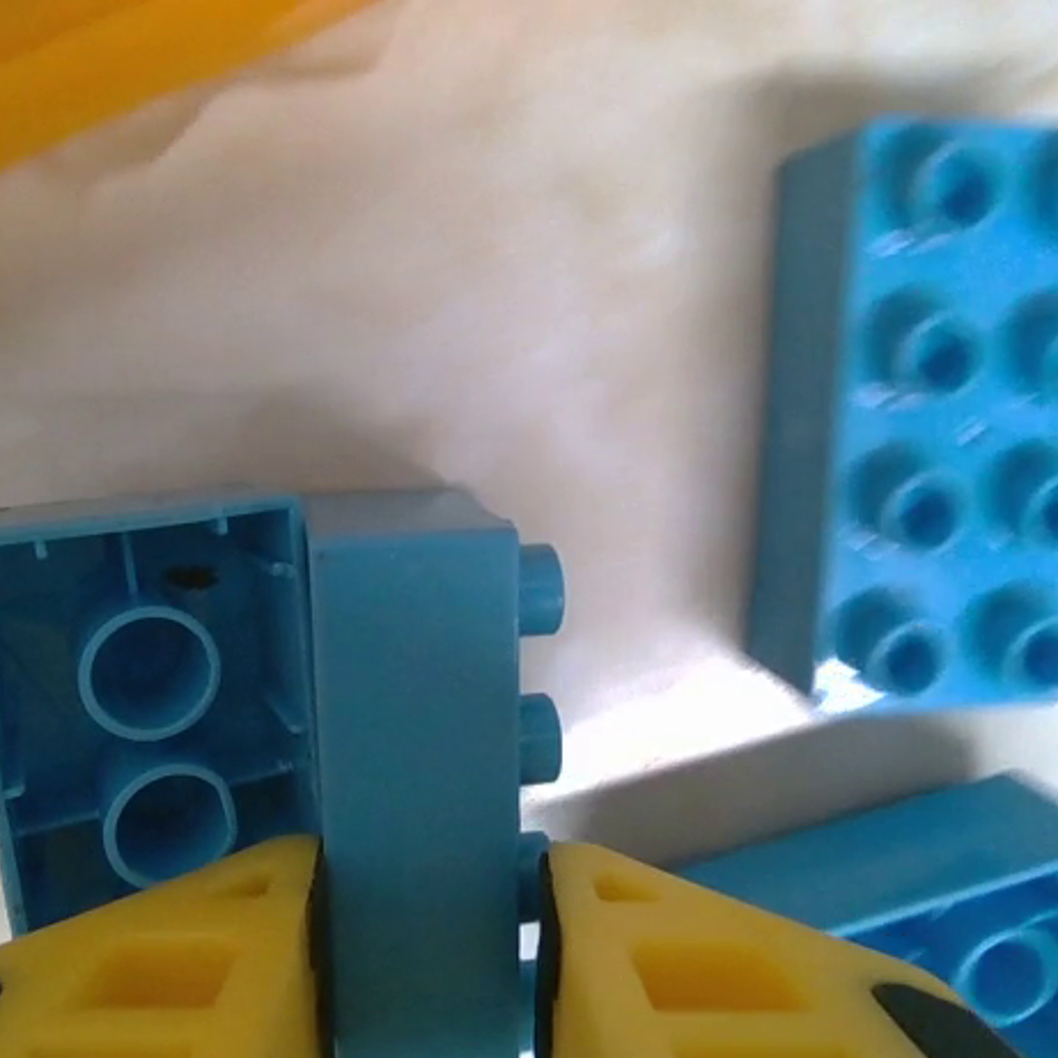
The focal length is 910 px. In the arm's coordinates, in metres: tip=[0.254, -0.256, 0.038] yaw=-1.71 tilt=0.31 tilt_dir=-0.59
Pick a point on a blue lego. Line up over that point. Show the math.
Blue lego: at (416, 735)
Where the gripper would land: (435, 887)
Error right in the image ~ -0.003 m
Error up in the image ~ 0.021 m
Image right, in the arm's axes = (cos(yaw), sin(yaw)) = (cos(-1.71), sin(-1.71)) = (-0.139, -0.990)
Image up, in the arm's axes = (-sin(yaw), cos(yaw)) = (0.990, -0.139)
Move = error right * image right + error up * image up = -0.003 * (-0.139, -0.990) + 0.021 * (0.990, -0.139) = (0.021, 0.000) m
New position = tip + move = (0.254, -0.256) + (0.021, 0.000) = (0.275, -0.256) m
Length of the move = sqrt(0.021**2 + 0.000**2) = 0.021 m
Already lined up (within 0.02 m)? 0.021 >= 0.02, so no
